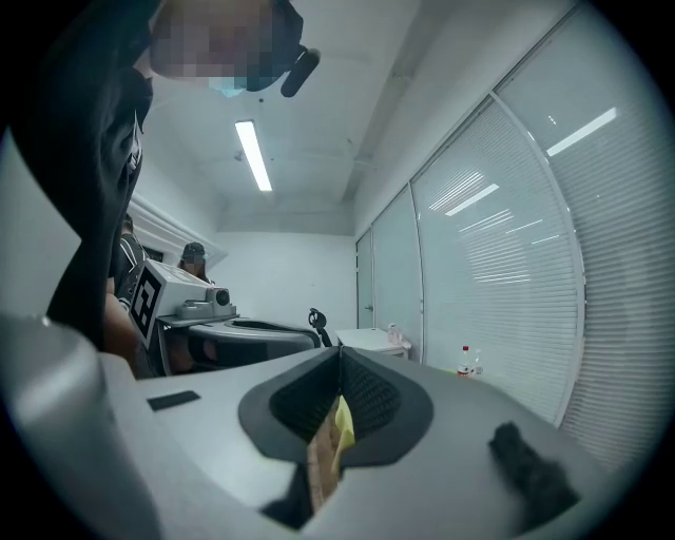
Tell me the distance from the camera to pixel 243,295.
2.89 m.

Distance from camera to pixel 215,188 minus distance to pixel 451,332: what is it?
1.68 m.

Which one is closer up, pixel 364,345 or pixel 388,206?
Pixel 364,345.

Work out how far pixel 328,258 is from the camera's viewpoint.
3.31 m.

How far off is pixel 254,307 from whoever took this picture?
2.89 m.

How far from pixel 388,206 is pixel 254,307?
2.97 m.

